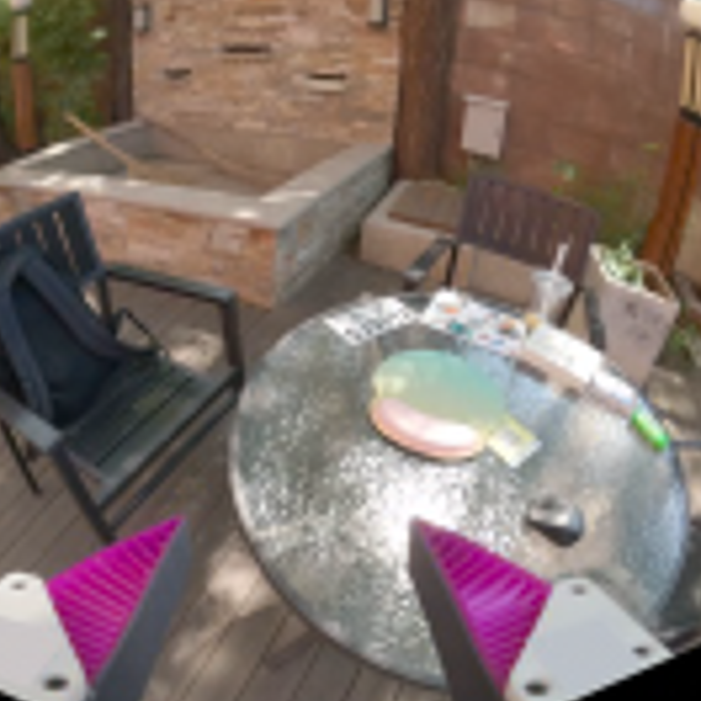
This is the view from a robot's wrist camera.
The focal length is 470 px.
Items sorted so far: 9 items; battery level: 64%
[request] Which is further off, the brick wall near (501, 55) or the black chair near (77, 347)? Return JSON.
[reply] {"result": "brick wall"}
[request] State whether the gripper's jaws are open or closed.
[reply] Open
[request] Need depth of the surface at (321, 252) from the camera. [feet] Roughly is fine. Return JSON.
[reply] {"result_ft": 8}
[request] Estimate, in the real 3D scene, the distance from the black chair near (77, 347) to the surface at (2, 262). [feet] Roughly is fine. Return JSON.
[reply] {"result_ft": 1}
[request] The surface at (193, 512) is less than 9 ft from camera, true? Return JSON.
[reply] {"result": true}
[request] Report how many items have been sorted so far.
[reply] 9 items
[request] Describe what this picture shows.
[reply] A gripper with magenta-lined fingers faces a round glass patio table holding a green and pink round object, papers, a clear cup and a dark mouse-like object, with chairs and a stone basin around it on a wooden deck.
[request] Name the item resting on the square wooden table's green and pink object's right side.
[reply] The table is round with a glassy top, not square and wooden; a small yellowish card-like item lies there.
